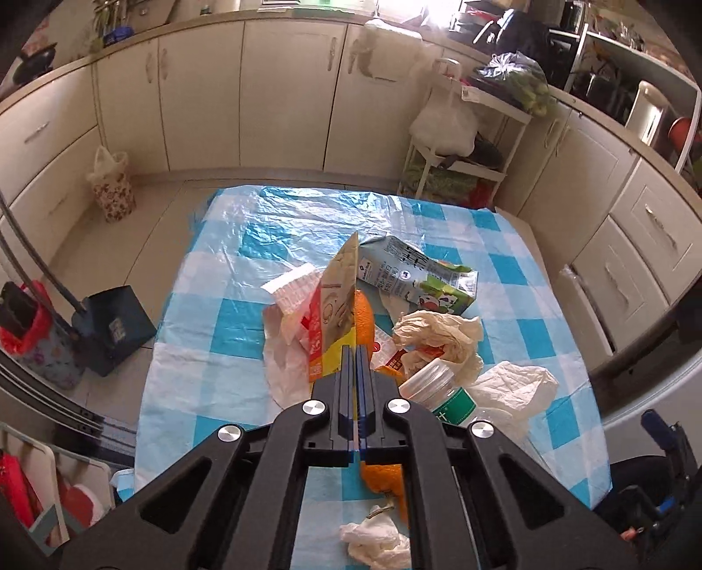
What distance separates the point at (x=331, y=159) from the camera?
It's about 106.0 centimeters away.
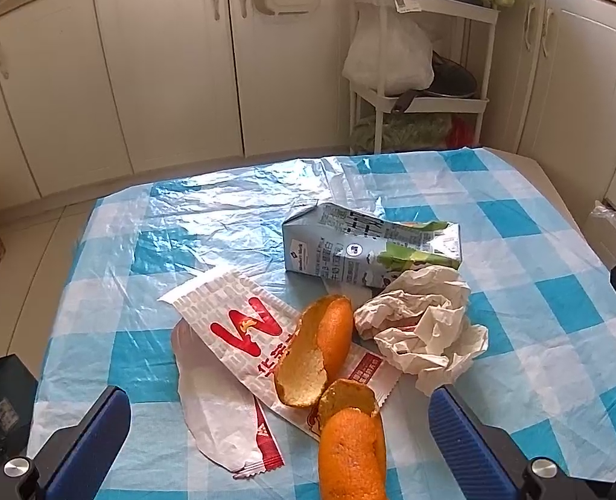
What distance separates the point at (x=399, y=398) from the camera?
It's about 20.2 centimeters away.
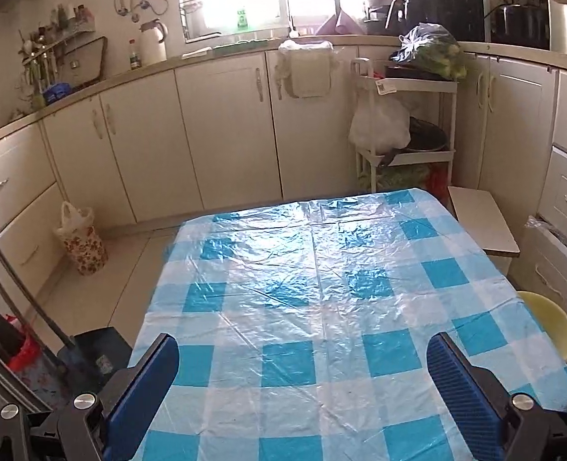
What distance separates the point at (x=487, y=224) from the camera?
It's about 74.9 centimeters away.
